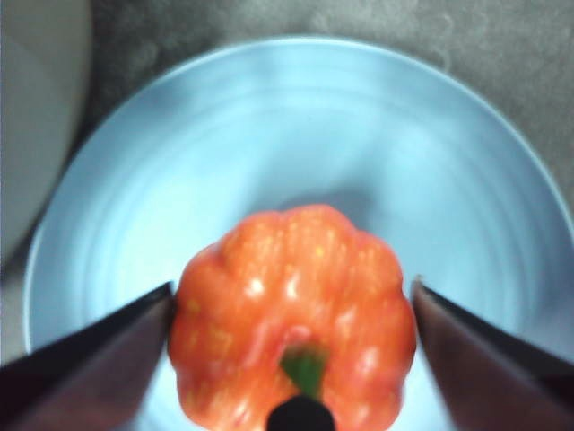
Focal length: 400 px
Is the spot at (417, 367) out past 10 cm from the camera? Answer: Yes
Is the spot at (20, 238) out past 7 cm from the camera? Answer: Yes
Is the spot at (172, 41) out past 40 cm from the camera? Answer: No
